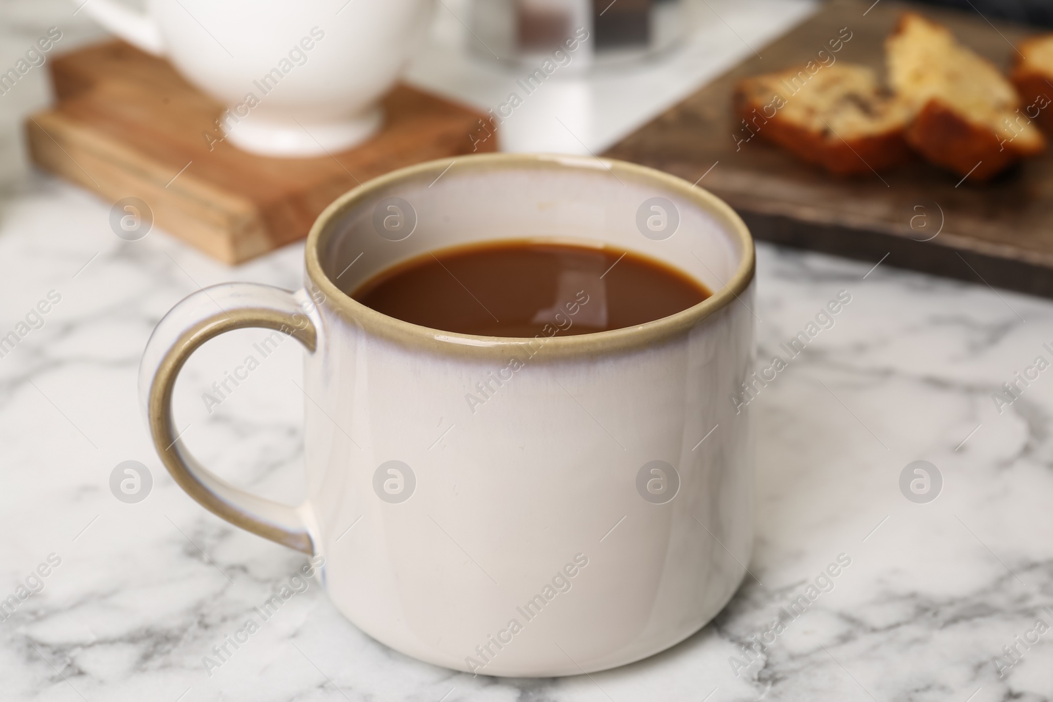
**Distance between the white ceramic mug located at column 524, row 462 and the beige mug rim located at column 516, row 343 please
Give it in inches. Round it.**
Roughly 1 inch

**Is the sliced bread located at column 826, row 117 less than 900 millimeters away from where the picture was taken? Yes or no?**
Yes

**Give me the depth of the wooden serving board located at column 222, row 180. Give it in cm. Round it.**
Roughly 52 centimeters

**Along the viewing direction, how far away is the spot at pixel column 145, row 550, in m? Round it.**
Roughly 0.40 meters

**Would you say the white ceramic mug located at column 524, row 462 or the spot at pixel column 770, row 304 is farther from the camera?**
The spot at pixel column 770, row 304

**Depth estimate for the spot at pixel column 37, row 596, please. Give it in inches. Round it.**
Roughly 15 inches

